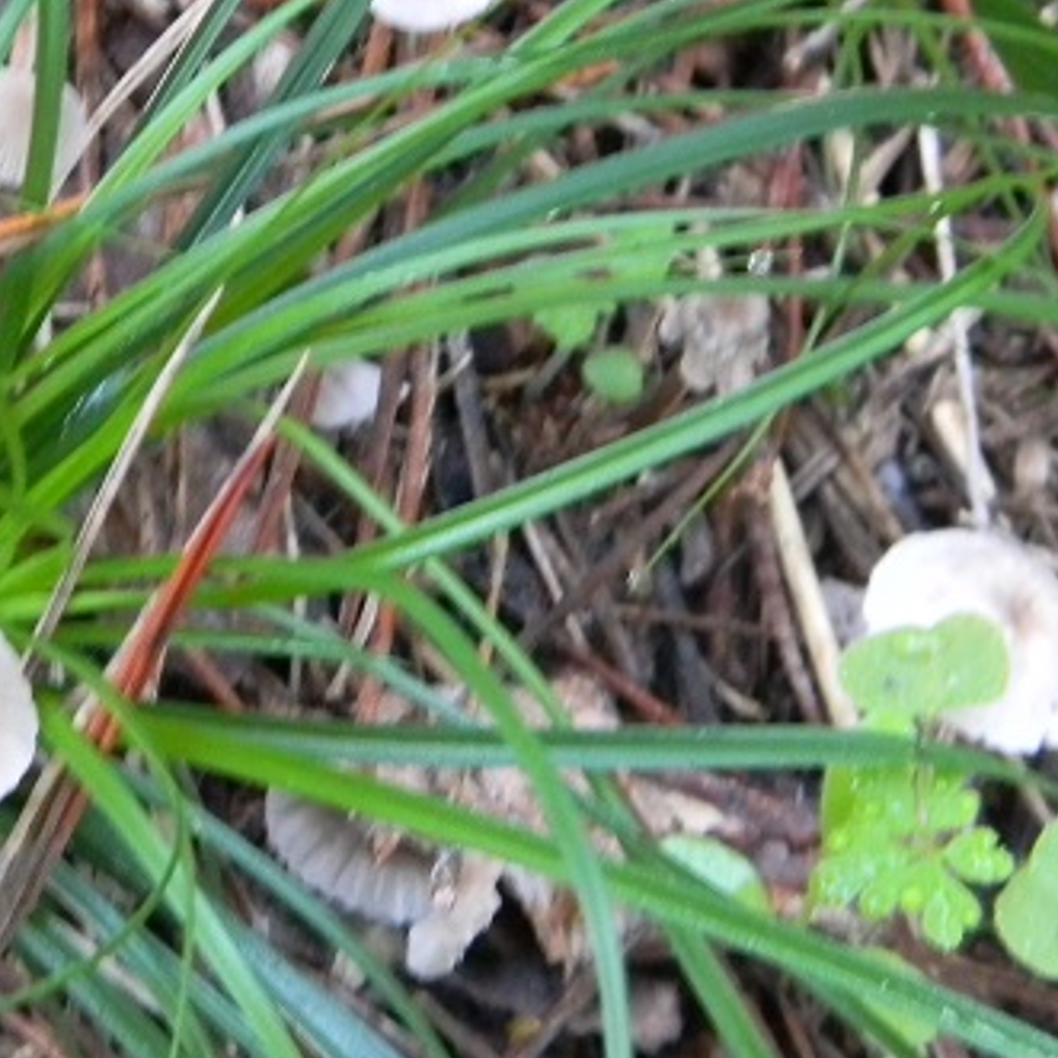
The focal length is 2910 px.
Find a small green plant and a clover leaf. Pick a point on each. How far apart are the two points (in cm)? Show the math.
Small green plant: pixel (944, 826), depth: about 23.4 cm
Clover leaf: pixel (906, 848), depth: about 23.4 cm
Difference across the image: about 0.4 cm
Depth difference = 23.4 - 23.4 = 0.0 cm
Straight-line distance = sqrt(difference across the image^2 + depth difference^2) = sqrt(0.4^2 + 0.0^2) = 0.4 cm
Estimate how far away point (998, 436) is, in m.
0.280
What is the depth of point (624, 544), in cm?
26.2
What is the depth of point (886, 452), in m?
0.277
